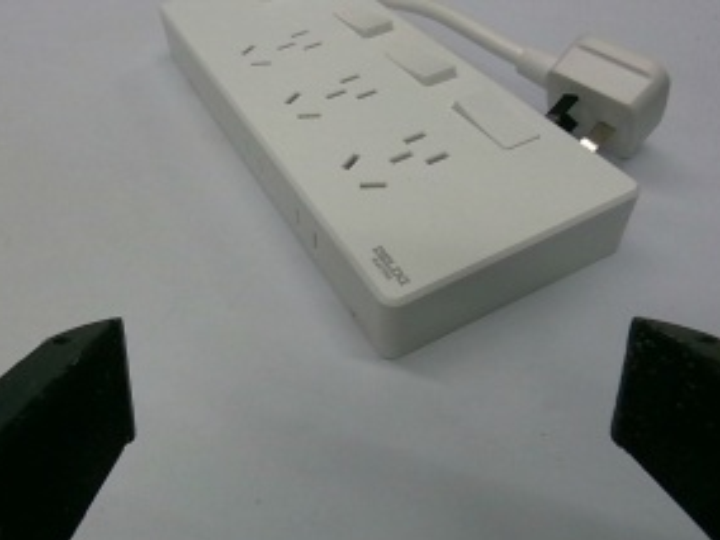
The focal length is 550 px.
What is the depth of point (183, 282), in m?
0.18
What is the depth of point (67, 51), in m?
0.29
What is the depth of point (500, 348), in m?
0.16
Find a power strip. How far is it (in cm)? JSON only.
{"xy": [447, 201], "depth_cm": 15.9}
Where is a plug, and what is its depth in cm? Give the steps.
Position in the image: (614, 82)
Edge pixels: (568, 50), (650, 132)
Size in the image = sqrt((650 - 568)^2 + (132 - 50)^2) = 116 px
True size ≈ 3.9 cm
Depth = focal length * true size / size in the image = 550 * 3.9 / 116 = 18.5 cm
